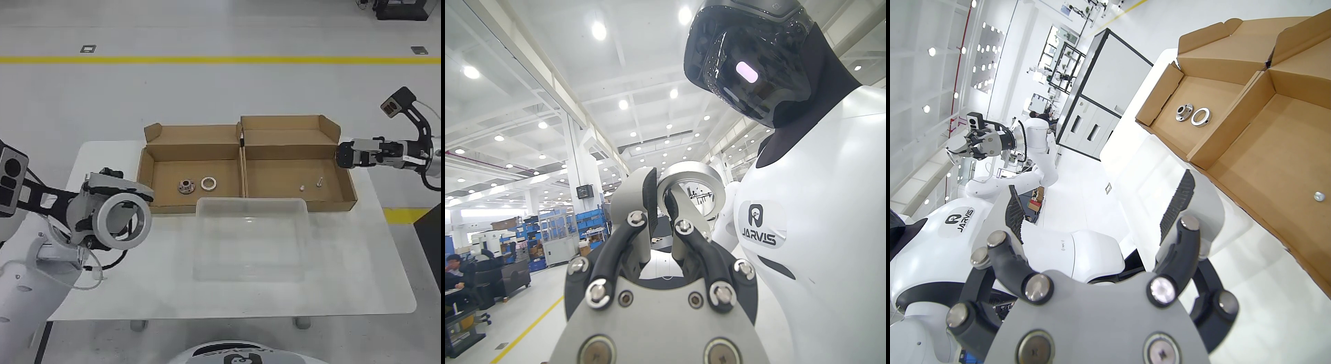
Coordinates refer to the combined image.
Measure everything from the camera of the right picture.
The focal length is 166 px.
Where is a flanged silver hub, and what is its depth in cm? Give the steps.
Pixel: (1184, 112)
Opposite edges: (1178, 120), (1189, 103)
Size in the image = √((1189 - 1178)² + (120 - 103)²) = 20 px
Actual size ≈ 5.7 cm
Distance = focal length · actual size / size in the image = 166 · 5.7 / 20 = 47.3 cm
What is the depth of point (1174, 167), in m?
0.465
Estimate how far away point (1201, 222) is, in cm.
7.3
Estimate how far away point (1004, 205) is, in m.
0.098
